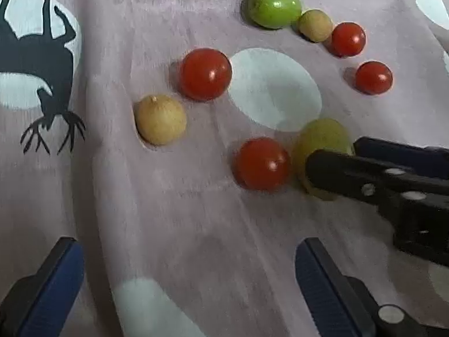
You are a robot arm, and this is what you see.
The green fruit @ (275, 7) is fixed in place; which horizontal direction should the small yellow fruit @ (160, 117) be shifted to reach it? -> Right
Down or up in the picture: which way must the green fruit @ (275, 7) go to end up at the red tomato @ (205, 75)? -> Down
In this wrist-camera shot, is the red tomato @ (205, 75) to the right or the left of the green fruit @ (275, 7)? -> Left
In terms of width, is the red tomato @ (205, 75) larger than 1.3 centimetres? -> Yes
